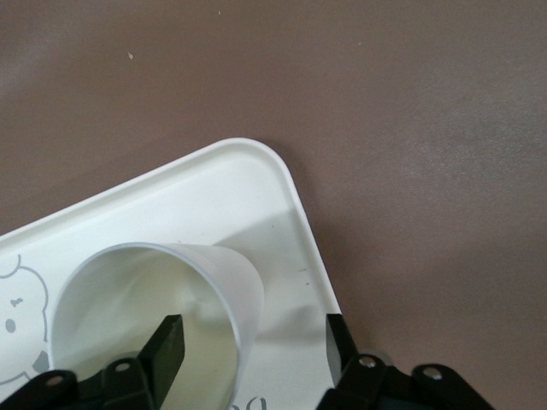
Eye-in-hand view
Sideways and up-down adjustment to point the claw at the tray at (172, 206)? Use a full sentence. Answer: For a straight-on approach to the tray at (172, 206), shift the end effector 5 cm left and 5 cm up.
find the forward offset of the tray at (172, 206) from the fingertips along the gripper's pointing direction
Use a full sentence. Answer: The gripper's remaining advance to be level with the tray at (172, 206) is 5 cm.
